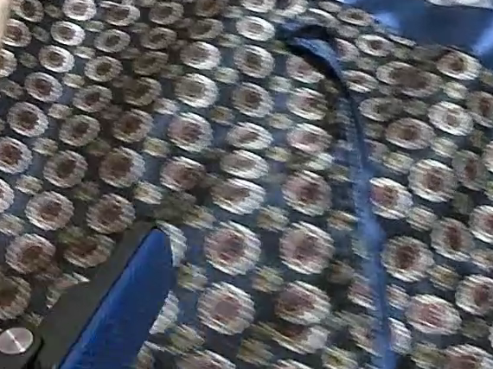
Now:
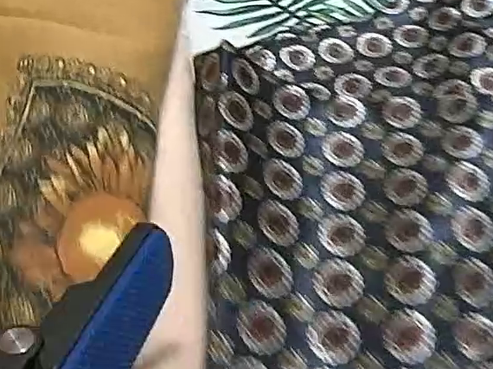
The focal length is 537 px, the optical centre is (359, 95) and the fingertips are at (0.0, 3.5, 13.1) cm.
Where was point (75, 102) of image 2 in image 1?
out of view
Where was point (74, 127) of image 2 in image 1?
out of view
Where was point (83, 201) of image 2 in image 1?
out of view
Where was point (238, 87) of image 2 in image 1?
out of view
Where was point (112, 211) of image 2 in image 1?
out of view
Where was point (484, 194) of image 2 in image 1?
[212, 65]
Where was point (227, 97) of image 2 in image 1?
out of view
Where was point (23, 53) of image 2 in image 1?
out of view
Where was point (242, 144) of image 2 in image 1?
[27, 30]
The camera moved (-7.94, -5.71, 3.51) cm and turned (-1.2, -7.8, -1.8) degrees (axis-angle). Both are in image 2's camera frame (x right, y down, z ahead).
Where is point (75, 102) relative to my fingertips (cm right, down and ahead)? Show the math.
In image 1: out of view, so can't triangulate
Depth by eye ~ 15.5 cm
Right of the camera ~ -9.1 cm
Down from the camera ~ 0.2 cm
From the fingertips = (right, down, depth) - fingertips = (-9.1, 0.2, 15.5) - (0.0, 3.5, 13.1) = (-9.1, -3.3, 2.4) cm
Between the fingers? no
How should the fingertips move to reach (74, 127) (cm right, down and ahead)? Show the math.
In image 1: out of view, so can't triangulate
Depth by eye ~ 15.0 cm
Right of the camera ~ -8.9 cm
Down from the camera ~ 1.0 cm
From the fingertips = (right, down, depth) - fingertips = (-8.9, 1.0, 15.0) - (0.0, 3.5, 13.1) = (-8.9, -2.5, 1.9) cm
Between the fingers? no
